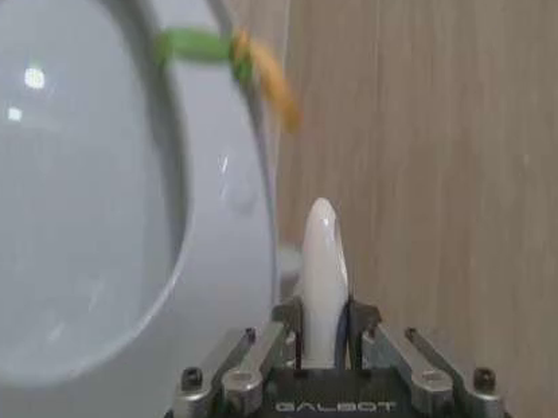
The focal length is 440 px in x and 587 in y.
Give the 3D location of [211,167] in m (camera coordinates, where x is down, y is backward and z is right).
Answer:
(-0.028, -0.393, -0.060)

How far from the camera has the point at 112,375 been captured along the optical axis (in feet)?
1.01

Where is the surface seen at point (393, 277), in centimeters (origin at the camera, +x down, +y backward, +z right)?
(7.9, -66.3, 17.5)

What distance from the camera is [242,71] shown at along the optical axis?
44.9 cm

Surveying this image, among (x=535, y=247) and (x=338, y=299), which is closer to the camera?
(x=338, y=299)

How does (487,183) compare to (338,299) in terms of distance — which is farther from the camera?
(487,183)

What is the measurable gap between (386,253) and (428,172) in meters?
0.12

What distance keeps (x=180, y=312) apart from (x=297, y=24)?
27.23 inches

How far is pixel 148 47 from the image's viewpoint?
16.87 inches

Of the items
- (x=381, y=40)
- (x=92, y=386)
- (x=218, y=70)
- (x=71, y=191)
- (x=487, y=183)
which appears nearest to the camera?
(x=92, y=386)

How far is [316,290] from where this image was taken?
0.20m

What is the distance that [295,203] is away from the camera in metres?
0.86

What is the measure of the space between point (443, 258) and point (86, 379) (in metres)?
0.47

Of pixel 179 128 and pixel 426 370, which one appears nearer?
pixel 426 370

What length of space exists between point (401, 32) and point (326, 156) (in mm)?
213

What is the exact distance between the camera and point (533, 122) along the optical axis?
527mm

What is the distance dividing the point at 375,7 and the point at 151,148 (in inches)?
19.88

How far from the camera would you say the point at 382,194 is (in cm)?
69.8

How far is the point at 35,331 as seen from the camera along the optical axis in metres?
0.34

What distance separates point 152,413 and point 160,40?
0.811ft

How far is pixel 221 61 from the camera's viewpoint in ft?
1.45

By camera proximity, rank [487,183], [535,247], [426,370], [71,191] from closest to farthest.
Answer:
[426,370] → [71,191] → [535,247] → [487,183]

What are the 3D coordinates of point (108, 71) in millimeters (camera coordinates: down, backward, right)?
(-98, -421, -163)
